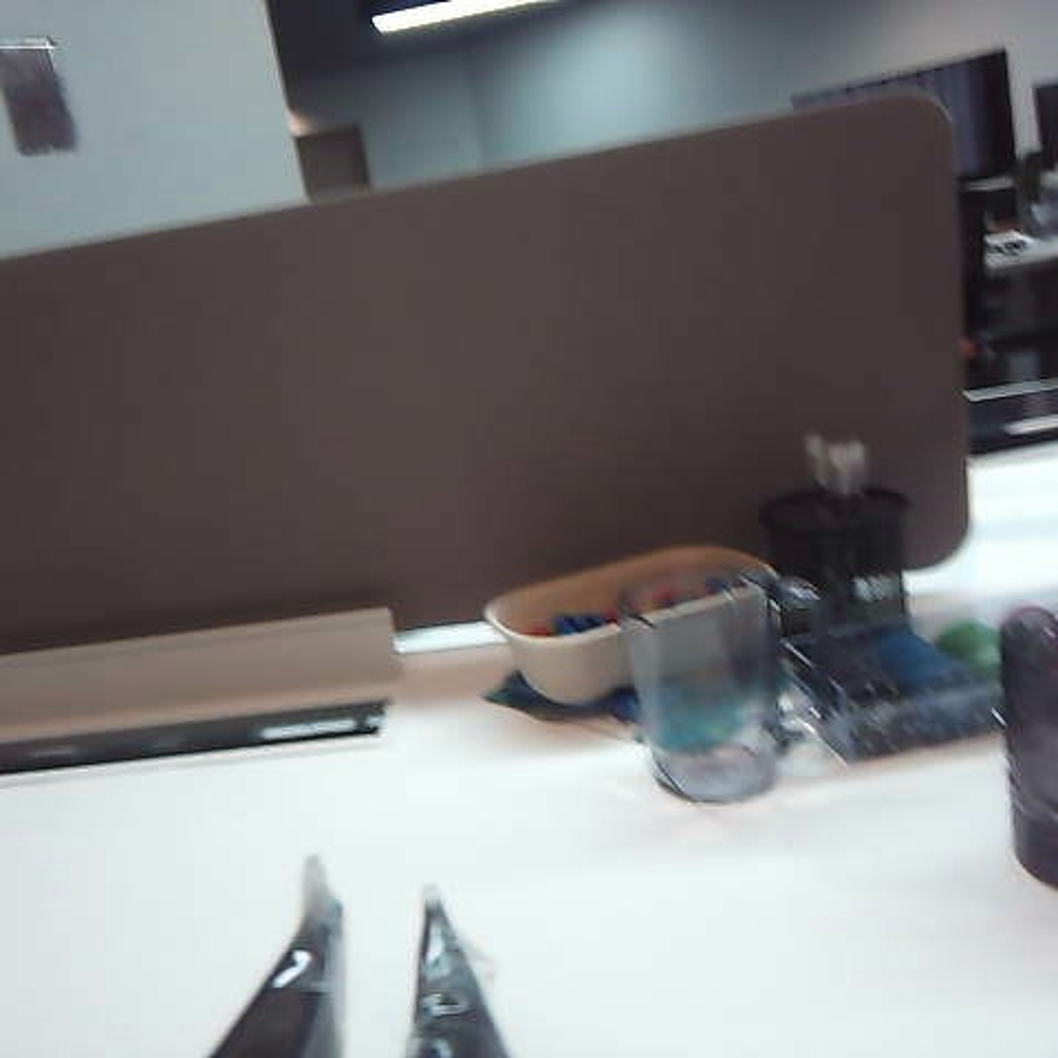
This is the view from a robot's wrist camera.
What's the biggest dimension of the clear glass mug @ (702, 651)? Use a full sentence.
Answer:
A ruler laid along the clear glass mug @ (702, 651) would read about 0.125 meters.
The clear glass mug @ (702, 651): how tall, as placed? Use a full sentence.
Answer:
The clear glass mug @ (702, 651) rises 0.105 meters from the table.
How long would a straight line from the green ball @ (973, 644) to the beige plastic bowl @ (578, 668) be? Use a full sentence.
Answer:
distance from the green ball @ (973, 644) to the beige plastic bowl @ (578, 668) is roughly 0.221 meters
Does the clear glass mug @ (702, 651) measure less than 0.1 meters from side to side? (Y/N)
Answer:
Y
